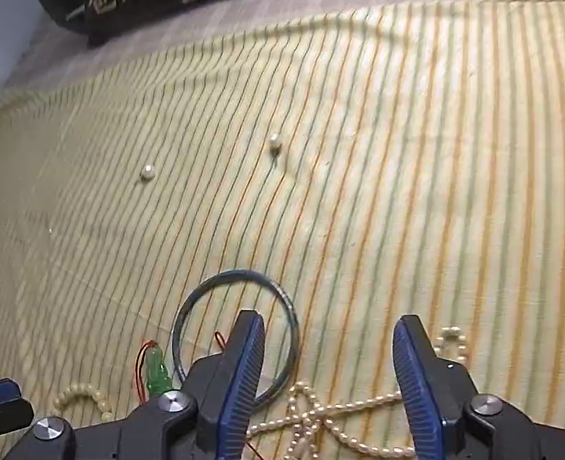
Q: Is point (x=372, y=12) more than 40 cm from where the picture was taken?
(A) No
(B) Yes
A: (A)
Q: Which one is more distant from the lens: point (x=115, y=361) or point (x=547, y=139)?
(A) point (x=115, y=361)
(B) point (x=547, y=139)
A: (A)
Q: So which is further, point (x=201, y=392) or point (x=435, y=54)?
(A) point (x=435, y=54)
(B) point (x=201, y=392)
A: (A)
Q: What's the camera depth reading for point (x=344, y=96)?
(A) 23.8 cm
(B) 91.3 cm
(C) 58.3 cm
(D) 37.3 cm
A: (A)
